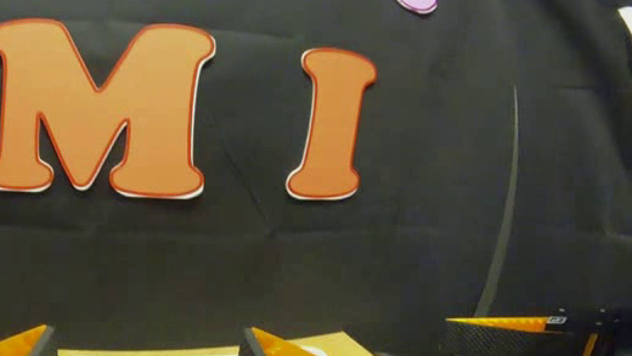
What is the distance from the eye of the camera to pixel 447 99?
0.852 meters

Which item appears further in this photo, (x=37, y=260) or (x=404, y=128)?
(x=404, y=128)

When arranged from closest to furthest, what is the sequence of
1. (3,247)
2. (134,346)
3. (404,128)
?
(3,247), (134,346), (404,128)

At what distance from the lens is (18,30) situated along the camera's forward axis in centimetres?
40.5

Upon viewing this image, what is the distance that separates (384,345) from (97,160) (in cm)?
78.6

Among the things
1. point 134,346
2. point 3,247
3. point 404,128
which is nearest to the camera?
point 3,247

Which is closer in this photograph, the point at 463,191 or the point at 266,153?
the point at 266,153

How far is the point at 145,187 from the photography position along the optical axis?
53.3 cm

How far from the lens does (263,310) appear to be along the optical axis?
0.685 metres

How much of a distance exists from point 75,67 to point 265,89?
0.301 m

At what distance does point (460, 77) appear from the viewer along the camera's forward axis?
0.869 meters

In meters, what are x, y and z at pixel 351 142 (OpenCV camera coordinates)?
(0.069, -0.072, 0.721)

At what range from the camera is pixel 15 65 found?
41.1cm

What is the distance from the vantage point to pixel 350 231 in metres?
0.752

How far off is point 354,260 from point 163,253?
37.9 centimetres

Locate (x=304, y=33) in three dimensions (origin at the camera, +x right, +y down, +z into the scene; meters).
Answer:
(-0.001, -0.282, 0.647)

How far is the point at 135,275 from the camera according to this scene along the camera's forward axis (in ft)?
1.822

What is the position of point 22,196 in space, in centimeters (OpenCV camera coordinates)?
(-42.3, 3.0, 44.8)

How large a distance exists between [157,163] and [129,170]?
44 millimetres

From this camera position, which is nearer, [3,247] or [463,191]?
[3,247]

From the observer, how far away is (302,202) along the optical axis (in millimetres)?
685

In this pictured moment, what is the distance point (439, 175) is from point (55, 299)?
808 millimetres

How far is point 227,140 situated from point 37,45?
0.340 metres
